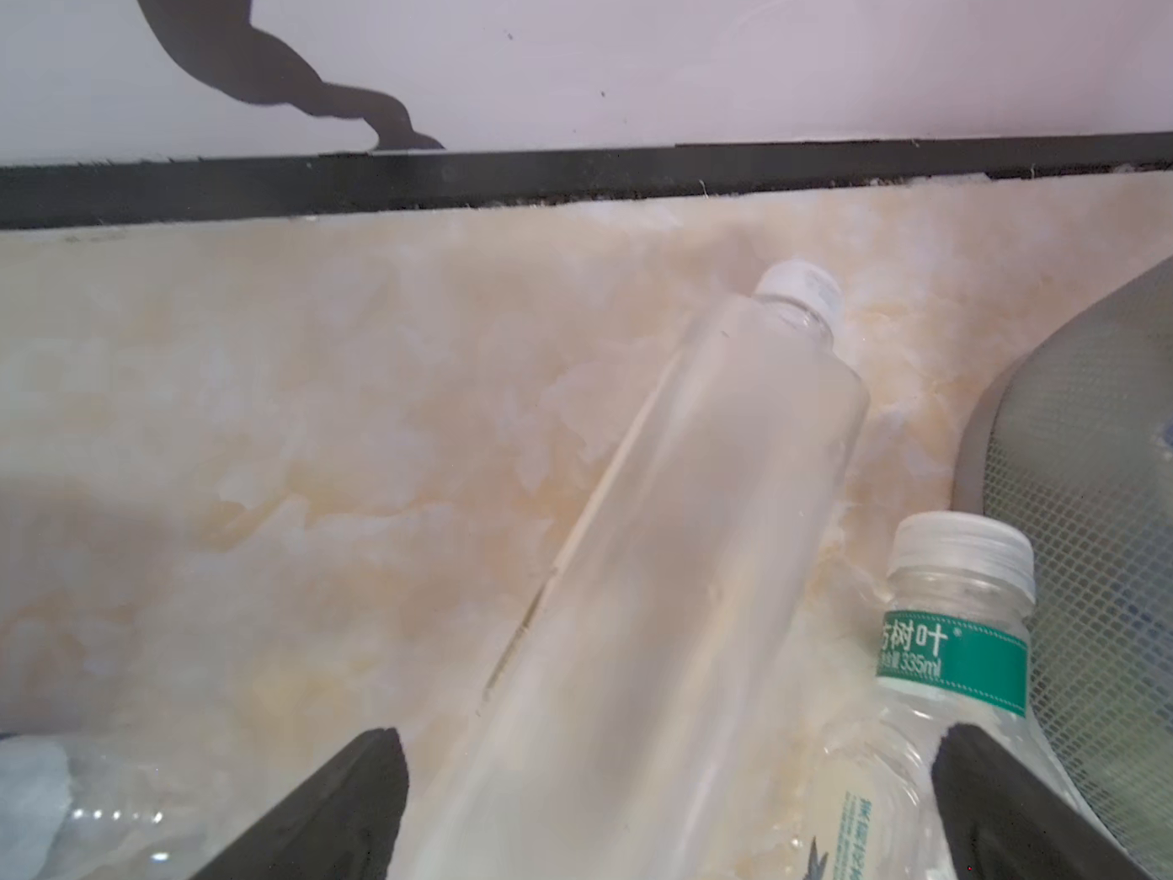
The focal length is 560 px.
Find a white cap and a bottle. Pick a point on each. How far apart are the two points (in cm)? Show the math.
White cap: pixel (951, 541), depth ~ 16.5 cm
Bottle: pixel (547, 871), depth ~ 15.2 cm
Offset across the image ~ 14.1 cm
Depth offset = 16.5 - 15.2 = 1.3 cm
Total distance = sqrt(offset across the image**2 + depth offset**2) = sqrt(14.1**2 + 1.3**2) = 14.2 cm
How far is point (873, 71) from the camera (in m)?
0.27
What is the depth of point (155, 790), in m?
0.14
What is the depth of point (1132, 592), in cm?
16.5
